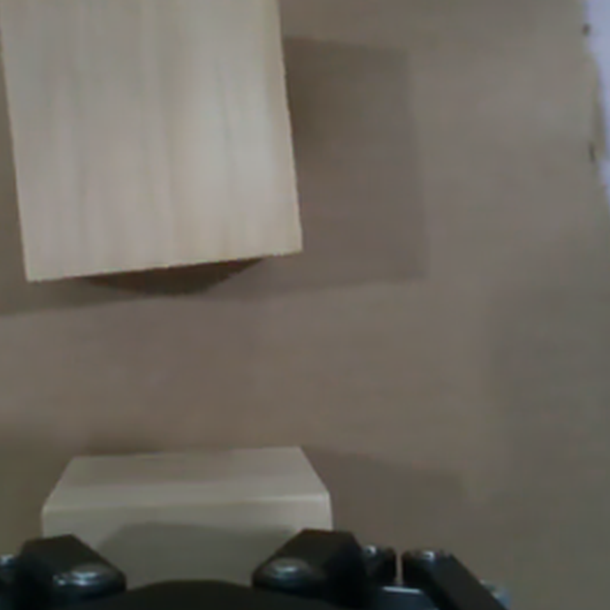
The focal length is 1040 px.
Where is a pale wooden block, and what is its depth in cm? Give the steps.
Location: (146, 93)
Endpoints: (16, 138), (286, 110)
Size in the image = sqrt((286 - 16)^2 + (138 - 110)^2) = 271 px
Real size: about 5.7 cm
Depth = focal length * real size / size in the image = 1040 * 5.7 / 271 = 21.9 cm
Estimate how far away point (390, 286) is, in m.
0.28
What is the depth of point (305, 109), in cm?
28.1
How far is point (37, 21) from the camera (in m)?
0.22
